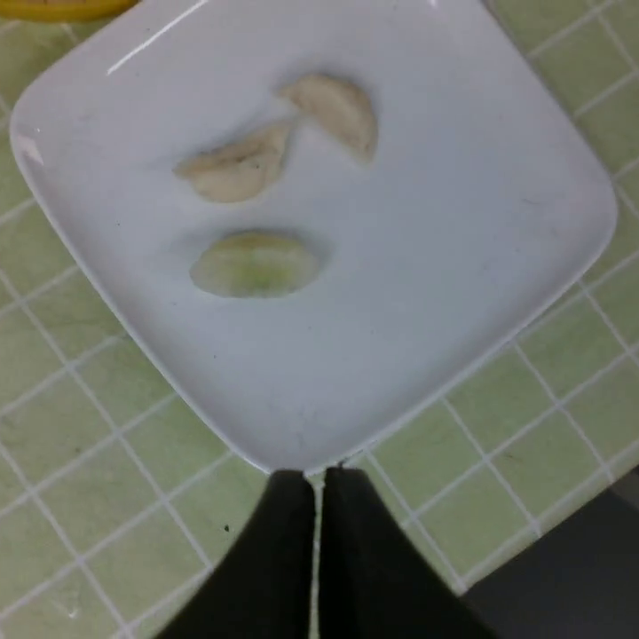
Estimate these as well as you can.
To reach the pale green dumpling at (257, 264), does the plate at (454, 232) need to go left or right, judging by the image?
left
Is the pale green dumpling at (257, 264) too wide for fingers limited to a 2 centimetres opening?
yes
